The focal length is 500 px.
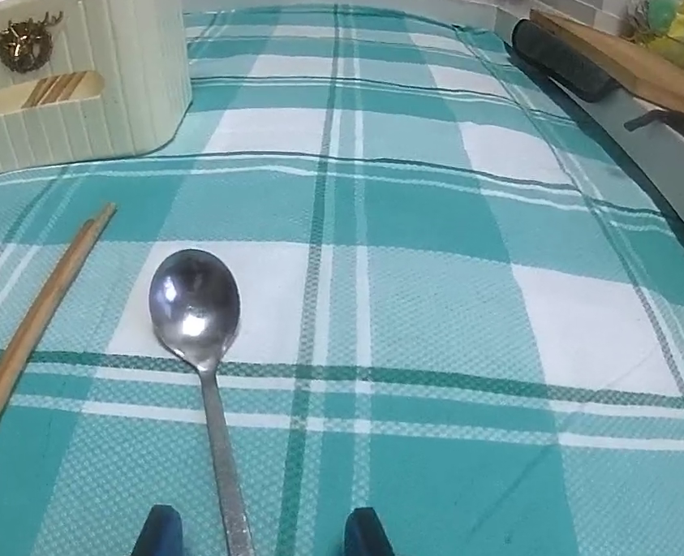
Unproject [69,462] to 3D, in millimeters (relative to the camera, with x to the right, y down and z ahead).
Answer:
(-92, 60, 142)

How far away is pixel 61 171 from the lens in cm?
29.5

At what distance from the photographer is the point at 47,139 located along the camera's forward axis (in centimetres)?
28.9

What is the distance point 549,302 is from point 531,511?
0.11 m

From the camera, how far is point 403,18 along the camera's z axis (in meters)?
0.69

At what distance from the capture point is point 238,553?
4.93 inches

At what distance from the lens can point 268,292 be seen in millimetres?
213

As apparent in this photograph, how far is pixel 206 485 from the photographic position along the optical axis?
142 mm

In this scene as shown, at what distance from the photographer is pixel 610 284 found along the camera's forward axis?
245mm

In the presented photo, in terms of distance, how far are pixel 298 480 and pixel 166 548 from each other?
0.190 ft

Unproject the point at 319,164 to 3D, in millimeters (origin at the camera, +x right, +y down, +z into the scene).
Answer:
(-12, -71, 306)

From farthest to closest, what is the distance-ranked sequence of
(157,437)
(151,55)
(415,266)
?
1. (151,55)
2. (415,266)
3. (157,437)

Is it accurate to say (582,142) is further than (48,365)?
Yes

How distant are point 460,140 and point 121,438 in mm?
304

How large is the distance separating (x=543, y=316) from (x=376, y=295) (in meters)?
0.08

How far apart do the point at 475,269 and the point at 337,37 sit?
1.509 ft

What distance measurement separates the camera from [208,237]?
0.792ft

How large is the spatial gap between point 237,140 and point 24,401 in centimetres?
22.6

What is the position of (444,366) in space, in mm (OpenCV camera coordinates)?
(40, 33, 189)

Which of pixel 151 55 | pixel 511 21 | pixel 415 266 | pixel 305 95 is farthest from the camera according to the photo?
pixel 511 21

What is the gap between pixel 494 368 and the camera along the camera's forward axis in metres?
0.19

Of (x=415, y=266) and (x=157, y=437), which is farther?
(x=415, y=266)

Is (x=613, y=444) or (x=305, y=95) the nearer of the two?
(x=613, y=444)
